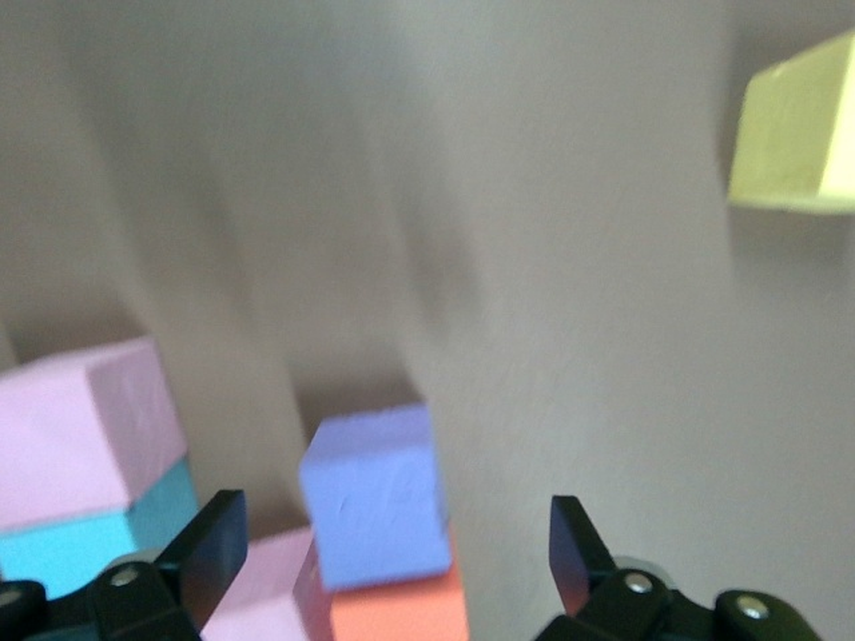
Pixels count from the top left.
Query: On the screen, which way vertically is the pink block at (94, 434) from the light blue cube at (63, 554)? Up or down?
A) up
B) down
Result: A
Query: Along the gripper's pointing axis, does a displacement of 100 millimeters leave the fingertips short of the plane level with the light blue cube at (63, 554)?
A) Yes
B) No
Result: B
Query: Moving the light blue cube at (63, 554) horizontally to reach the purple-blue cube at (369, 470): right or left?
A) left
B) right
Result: B
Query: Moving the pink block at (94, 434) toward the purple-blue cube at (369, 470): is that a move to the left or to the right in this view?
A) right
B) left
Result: A
